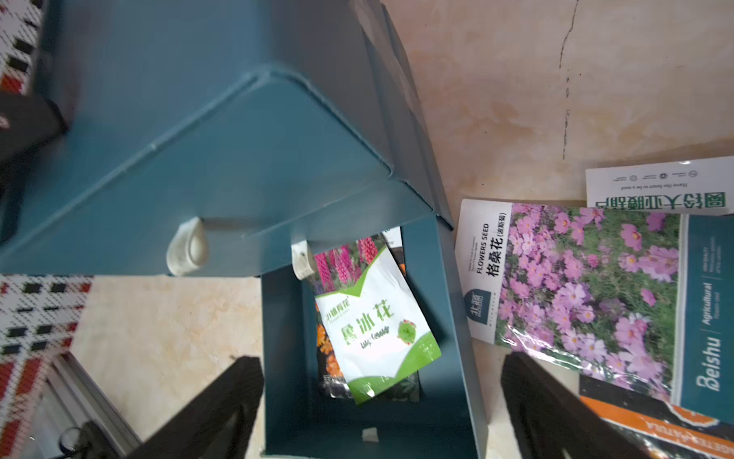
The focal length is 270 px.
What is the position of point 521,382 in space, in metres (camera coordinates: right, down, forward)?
(0.049, 0.044, 0.085)

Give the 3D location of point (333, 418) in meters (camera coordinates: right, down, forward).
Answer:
(-0.034, 0.179, 0.284)

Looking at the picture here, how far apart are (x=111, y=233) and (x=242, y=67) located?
101 millimetres

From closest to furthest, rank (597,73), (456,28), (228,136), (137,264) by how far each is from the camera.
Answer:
1. (228,136)
2. (137,264)
3. (597,73)
4. (456,28)

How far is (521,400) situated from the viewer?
85mm

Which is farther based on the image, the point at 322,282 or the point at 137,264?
the point at 322,282

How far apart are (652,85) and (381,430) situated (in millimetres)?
345

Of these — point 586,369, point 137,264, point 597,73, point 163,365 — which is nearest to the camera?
point 137,264

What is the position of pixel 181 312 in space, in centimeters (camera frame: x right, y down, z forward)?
(-28.9, 12.1, 44.2)

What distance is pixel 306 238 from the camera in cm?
18.9

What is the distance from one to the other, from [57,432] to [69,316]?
0.200 m

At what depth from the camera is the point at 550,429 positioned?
76mm

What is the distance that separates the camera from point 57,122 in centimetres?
11.8

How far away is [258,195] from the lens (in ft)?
0.378

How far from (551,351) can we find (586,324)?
31 millimetres

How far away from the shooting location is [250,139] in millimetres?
85

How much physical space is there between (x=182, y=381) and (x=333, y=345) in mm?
274

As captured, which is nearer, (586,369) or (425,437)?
(586,369)

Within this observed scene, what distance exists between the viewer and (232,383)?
0.086 meters

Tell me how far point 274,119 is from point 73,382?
78.6 centimetres

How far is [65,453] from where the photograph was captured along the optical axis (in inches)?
18.44

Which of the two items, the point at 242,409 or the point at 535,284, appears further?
the point at 535,284

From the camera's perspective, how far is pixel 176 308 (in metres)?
0.451
